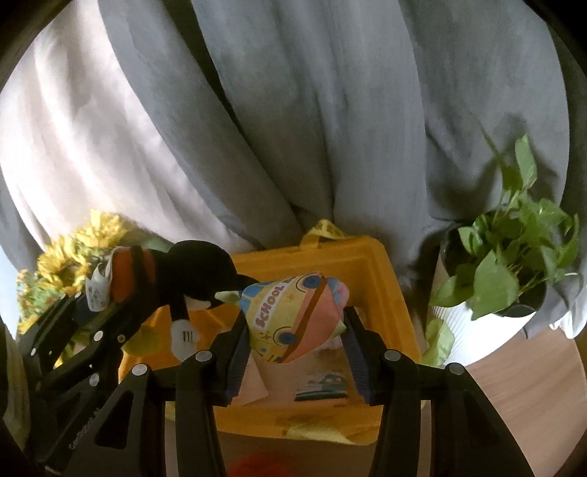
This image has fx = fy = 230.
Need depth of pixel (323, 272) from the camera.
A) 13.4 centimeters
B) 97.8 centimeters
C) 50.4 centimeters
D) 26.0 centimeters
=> D
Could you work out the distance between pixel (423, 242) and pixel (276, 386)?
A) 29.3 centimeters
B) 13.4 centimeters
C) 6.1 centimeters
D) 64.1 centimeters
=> A
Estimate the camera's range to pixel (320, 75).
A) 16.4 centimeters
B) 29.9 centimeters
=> A
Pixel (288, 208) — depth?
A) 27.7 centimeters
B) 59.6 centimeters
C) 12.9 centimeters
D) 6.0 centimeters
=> A
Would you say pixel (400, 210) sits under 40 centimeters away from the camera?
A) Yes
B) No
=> A
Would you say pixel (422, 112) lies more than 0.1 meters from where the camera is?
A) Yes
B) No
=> A
